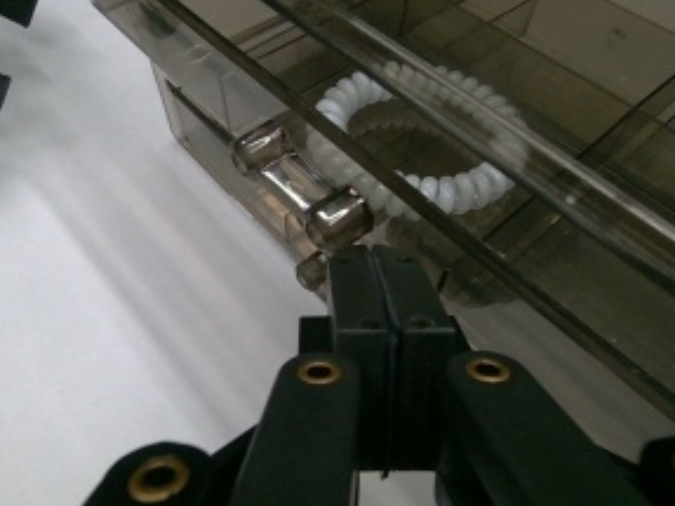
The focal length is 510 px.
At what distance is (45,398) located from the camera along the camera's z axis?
0.17 metres

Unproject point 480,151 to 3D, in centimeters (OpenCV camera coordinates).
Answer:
(2.6, -1.8, 9.2)

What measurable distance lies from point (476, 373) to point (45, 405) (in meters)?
0.15

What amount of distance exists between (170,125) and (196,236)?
58mm

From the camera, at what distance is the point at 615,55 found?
0.627 feet

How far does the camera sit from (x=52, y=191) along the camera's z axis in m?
0.21

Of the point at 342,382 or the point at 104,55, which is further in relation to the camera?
the point at 104,55

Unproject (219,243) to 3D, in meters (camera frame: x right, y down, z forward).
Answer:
(-0.047, -0.004, 0.204)

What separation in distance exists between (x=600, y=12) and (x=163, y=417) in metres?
0.21

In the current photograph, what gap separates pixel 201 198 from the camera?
8.46 inches

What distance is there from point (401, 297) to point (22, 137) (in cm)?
22.1

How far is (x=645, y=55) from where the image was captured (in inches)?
7.25

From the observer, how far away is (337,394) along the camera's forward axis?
2.61 inches

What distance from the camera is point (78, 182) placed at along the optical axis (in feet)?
0.71

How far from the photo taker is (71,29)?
0.27m

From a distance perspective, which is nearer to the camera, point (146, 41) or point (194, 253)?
point (146, 41)

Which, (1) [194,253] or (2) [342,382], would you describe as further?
(1) [194,253]

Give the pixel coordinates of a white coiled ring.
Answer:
[417,132]
